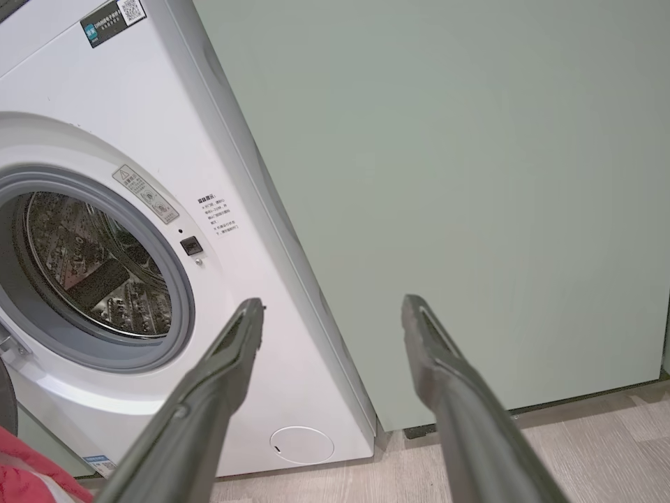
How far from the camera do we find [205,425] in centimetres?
6.6

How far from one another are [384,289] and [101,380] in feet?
1.662

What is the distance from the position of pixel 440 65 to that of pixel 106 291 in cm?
65.3

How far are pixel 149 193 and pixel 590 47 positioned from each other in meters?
0.472

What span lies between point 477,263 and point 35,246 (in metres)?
0.675

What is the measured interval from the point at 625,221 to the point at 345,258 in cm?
31.2

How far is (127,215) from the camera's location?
40.6 centimetres

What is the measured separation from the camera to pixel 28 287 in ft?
1.726

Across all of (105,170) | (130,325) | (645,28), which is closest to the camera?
(645,28)

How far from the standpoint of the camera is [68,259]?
1.925 feet

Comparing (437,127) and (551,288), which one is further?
(551,288)

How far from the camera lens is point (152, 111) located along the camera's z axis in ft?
1.097

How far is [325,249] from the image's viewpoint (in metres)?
0.401

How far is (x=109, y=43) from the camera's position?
12.17 inches

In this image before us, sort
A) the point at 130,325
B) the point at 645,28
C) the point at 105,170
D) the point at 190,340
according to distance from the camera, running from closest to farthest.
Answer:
the point at 645,28
the point at 105,170
the point at 190,340
the point at 130,325

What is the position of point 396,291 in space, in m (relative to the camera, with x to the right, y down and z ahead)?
(0.077, 0.050, 0.424)

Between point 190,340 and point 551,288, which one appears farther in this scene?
point 190,340

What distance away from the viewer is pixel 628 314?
0.426 meters

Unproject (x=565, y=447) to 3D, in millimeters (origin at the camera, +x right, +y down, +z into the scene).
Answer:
(357, 303, 519)

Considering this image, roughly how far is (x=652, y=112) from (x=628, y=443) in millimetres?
471

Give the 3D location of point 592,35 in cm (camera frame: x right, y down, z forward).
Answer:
(23.0, -19.2, 29.5)

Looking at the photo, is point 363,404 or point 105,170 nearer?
point 105,170

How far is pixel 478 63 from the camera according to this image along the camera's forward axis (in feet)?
1.014
